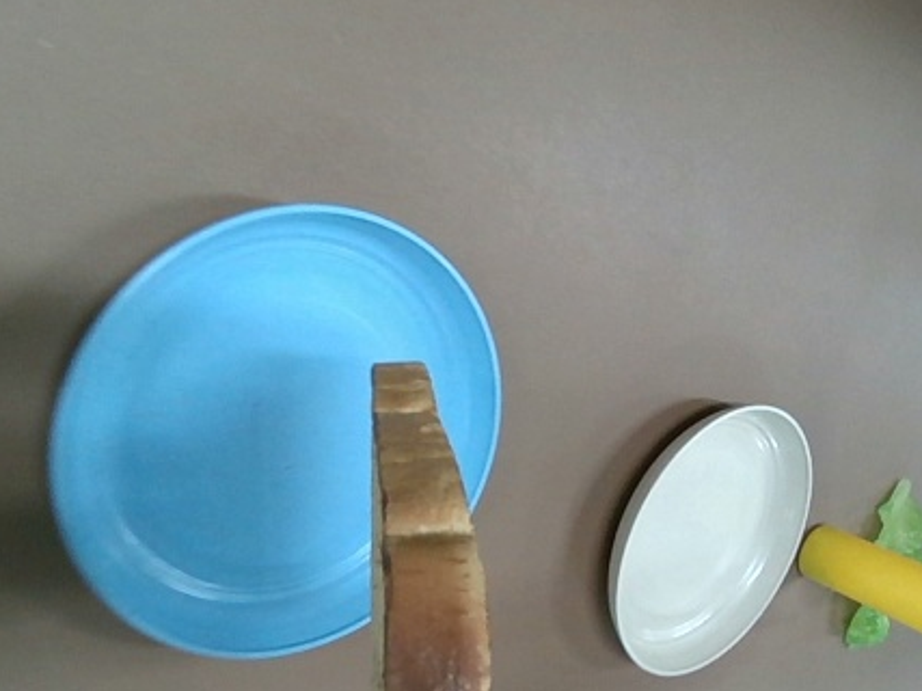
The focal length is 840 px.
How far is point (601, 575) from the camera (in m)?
0.548
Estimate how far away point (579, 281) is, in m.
0.454
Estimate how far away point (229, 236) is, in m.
0.314
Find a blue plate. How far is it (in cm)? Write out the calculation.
Position in the image: (210, 437)
Endpoints: (111, 604), (430, 247)
Size in pixels = sqrt((430 - 111)**2 + (604 - 247)**2) = 479 px
Physical size ~ 19.9 cm
Distance from the camera = focal length * physical size / size in pixels = 840 * 19.9 / 479 = 34.9 cm
